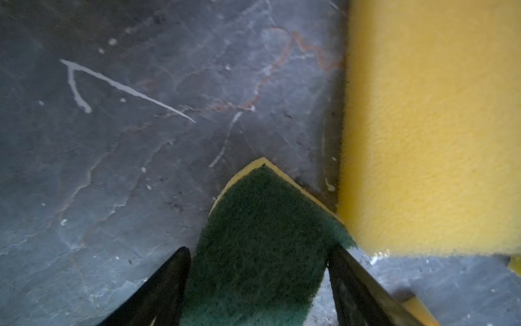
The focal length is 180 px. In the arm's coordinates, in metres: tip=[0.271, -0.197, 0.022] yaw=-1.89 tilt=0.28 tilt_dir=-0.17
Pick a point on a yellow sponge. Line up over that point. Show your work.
Yellow sponge: pixel (464, 159)
Going straight down, the gripper lands at: (259, 241)
Offset right in the image: about 0.075 m
Offset up in the image: about 0.054 m
Image right, in the arm's axes = (cos(yaw), sin(yaw)) = (cos(-1.89), sin(-1.89)) = (-0.314, -0.949)
Image up, in the arm's axes = (-sin(yaw), cos(yaw)) = (0.949, -0.314)
Move = offset right * image right + offset up * image up = 0.075 * (-0.314, -0.949) + 0.054 * (0.949, -0.314) = (0.028, -0.088) m
Goal = tip + move = (0.271, -0.197) + (0.028, -0.088) = (0.299, -0.285) m
Length of the move = sqrt(0.028^2 + (-0.088)^2) = 0.092 m
Lined up before the move (within 0.02 m)? 0.092 >= 0.02, so no
